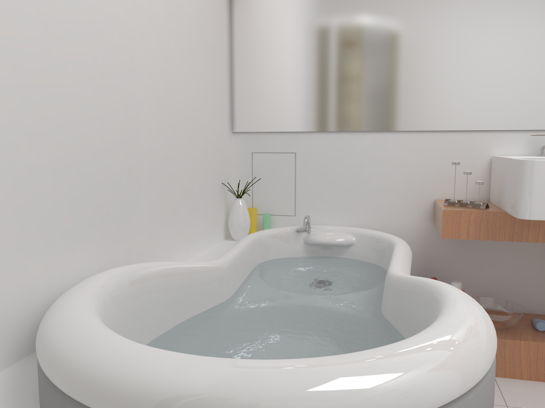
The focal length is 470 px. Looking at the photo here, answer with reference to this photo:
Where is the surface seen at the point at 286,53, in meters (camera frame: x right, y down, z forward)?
(0.07, -0.76, 2.38)

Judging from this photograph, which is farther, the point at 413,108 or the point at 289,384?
the point at 413,108

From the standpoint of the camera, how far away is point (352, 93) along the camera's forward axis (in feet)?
7.64

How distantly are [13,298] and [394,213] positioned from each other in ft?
5.81

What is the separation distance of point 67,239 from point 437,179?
1.72 m

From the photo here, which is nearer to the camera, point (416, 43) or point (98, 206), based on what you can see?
point (98, 206)

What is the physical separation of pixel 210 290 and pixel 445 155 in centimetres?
135

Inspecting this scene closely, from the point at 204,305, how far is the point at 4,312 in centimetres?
65

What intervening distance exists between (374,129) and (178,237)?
1.10m

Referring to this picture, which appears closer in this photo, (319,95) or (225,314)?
(225,314)

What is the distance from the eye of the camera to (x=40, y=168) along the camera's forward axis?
44.6 inches

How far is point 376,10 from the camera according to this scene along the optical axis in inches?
88.8

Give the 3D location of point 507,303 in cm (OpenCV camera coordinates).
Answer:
(109, 46, 219)

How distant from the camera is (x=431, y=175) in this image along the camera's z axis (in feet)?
7.54

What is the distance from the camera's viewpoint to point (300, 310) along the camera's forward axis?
1.56 meters

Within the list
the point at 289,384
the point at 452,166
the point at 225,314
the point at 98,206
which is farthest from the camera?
the point at 452,166

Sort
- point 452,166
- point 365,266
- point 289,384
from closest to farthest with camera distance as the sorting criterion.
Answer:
1. point 289,384
2. point 365,266
3. point 452,166

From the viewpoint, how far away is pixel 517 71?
2.14 metres

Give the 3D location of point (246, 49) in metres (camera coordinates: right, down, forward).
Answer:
(-0.14, -0.80, 2.43)

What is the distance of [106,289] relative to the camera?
3.77 feet

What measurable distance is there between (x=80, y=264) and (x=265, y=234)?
106 centimetres

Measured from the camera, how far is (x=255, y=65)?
2.43m

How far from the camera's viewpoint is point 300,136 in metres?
2.43
